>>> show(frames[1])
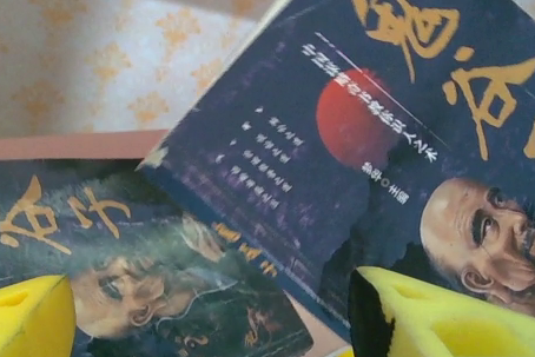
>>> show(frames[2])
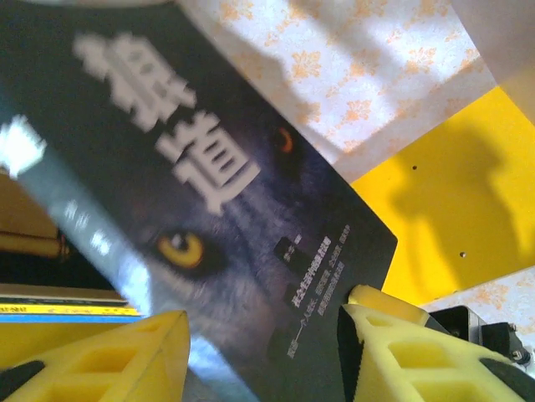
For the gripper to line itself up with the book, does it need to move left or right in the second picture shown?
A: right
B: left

B

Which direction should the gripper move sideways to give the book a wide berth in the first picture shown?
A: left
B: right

A

